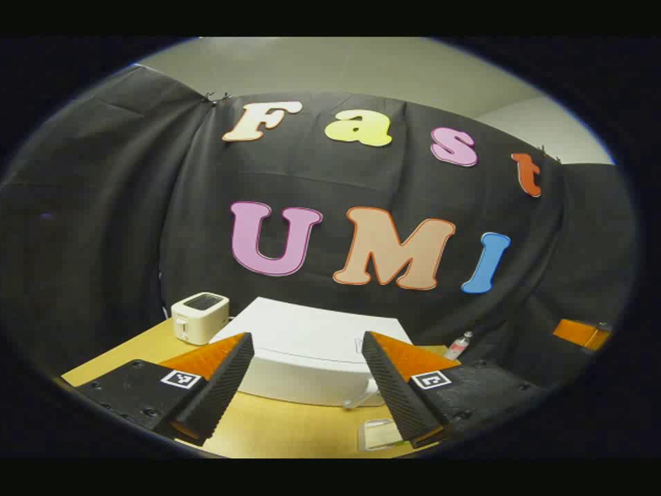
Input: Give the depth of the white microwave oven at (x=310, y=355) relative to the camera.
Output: approx. 383 mm
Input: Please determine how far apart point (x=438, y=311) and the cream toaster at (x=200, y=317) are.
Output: approx. 766 mm
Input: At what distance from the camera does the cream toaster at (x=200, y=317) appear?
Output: approx. 513 mm
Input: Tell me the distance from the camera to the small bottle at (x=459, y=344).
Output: approx. 554 mm
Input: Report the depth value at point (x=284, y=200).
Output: approx. 692 mm
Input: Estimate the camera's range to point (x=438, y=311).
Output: approx. 682 mm
